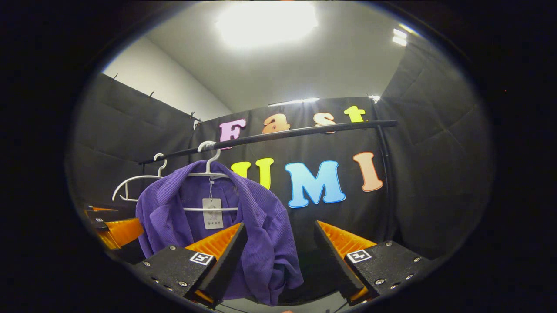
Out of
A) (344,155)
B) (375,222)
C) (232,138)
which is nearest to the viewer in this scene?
(375,222)

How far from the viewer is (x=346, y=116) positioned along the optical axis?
0.987 meters

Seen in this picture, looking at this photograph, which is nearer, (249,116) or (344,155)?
(344,155)

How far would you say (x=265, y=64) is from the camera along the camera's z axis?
185.1 cm

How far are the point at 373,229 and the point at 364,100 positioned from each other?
123.6cm

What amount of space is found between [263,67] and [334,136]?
2.040m

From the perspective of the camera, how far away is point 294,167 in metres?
0.855

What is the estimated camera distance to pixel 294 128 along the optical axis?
103.0cm

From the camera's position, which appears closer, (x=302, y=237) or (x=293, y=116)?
(x=302, y=237)

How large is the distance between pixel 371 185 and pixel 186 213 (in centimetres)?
88.0

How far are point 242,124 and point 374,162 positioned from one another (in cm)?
108.7

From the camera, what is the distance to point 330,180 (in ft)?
2.501

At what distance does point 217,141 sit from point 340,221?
3.831ft

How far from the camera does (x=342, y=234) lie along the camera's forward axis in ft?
0.341

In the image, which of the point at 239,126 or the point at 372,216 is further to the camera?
the point at 239,126

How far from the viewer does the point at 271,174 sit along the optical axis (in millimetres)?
882

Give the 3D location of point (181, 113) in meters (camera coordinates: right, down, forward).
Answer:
(-1.054, -0.565, 1.146)

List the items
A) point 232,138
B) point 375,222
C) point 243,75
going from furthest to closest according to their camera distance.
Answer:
point 243,75, point 232,138, point 375,222

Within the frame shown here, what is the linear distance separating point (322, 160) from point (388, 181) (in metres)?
0.458

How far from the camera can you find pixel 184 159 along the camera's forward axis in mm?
1069

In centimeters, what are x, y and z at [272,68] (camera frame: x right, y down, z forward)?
(-13.2, -182.3, 193.4)

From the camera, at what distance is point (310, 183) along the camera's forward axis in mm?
781

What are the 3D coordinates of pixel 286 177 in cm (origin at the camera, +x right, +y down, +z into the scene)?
(3.9, 12.3, 84.9)
